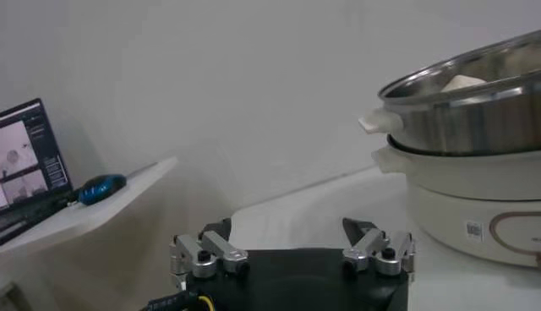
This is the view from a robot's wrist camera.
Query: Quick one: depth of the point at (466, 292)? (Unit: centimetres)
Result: 30.7 centimetres
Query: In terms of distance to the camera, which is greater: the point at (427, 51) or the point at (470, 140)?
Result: the point at (427, 51)
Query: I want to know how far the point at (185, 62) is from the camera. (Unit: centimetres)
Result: 68.4 centimetres
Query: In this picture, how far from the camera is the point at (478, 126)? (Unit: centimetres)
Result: 27.2 centimetres
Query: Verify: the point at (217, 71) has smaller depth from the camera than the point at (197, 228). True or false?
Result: true
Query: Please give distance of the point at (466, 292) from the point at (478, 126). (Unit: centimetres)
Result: 18.6 centimetres
